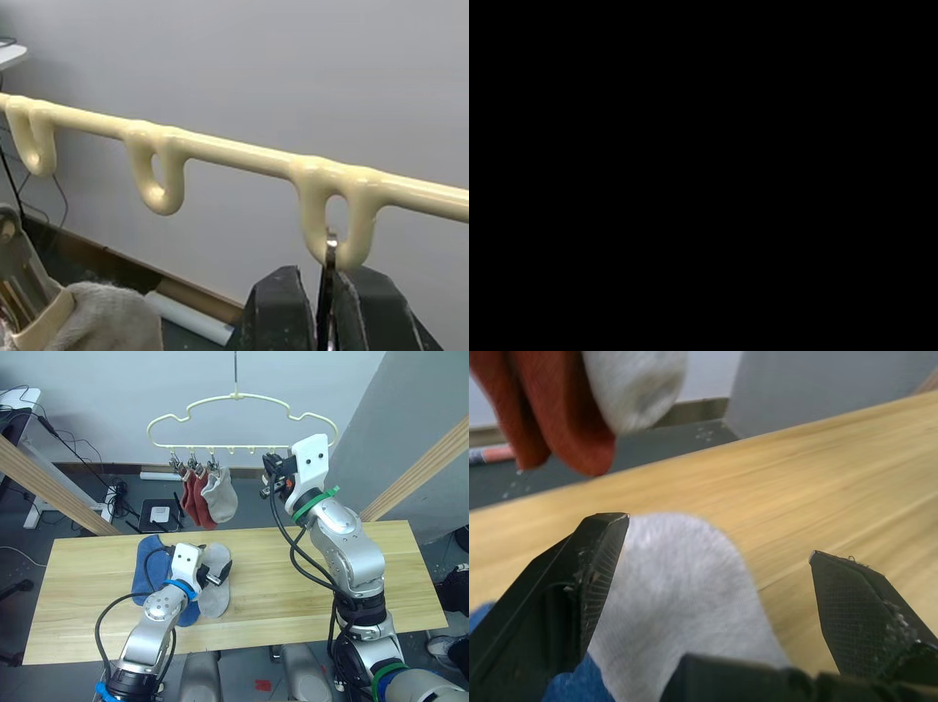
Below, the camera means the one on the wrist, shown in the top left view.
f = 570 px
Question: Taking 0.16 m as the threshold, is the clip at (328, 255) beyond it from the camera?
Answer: no

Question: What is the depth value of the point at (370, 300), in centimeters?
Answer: 7.8 cm

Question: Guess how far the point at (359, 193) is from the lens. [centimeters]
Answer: 9.4 cm

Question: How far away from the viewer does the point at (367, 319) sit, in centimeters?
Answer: 7.5 cm

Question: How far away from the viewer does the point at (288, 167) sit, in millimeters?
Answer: 103 mm

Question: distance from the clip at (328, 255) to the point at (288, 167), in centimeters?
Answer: 1.8 cm

